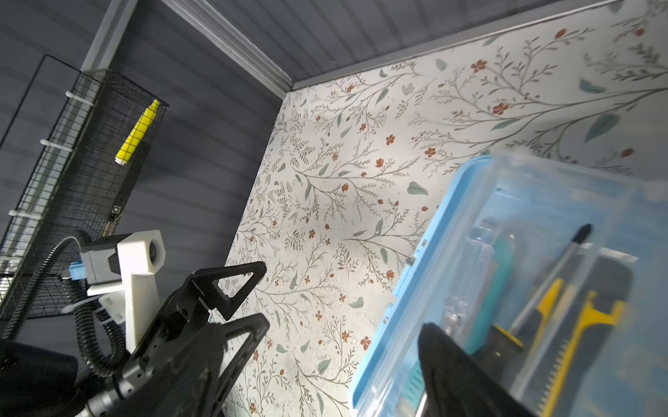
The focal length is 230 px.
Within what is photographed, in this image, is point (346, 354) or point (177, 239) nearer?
point (346, 354)

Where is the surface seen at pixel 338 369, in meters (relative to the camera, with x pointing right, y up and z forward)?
(0.023, -0.225, 0.337)

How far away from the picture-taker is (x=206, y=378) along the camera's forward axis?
0.270 feet

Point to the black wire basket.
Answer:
[72,181]

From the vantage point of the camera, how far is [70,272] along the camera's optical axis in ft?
0.614

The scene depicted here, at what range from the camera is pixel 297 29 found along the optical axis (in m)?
0.511

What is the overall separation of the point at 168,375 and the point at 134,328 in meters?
0.170

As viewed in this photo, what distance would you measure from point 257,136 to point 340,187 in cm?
37.7

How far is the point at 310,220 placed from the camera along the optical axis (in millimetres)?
466

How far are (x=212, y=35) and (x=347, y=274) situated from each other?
61.3 centimetres

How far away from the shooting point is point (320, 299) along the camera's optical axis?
1.294ft

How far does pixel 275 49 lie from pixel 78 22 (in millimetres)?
370

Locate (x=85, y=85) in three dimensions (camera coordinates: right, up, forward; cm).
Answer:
(-43.1, 20.2, 42.6)

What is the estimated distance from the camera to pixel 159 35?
1.685 ft

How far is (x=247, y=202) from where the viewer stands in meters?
0.699

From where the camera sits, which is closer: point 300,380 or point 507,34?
point 507,34

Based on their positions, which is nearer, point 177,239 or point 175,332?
point 175,332

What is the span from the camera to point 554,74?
26.3 centimetres
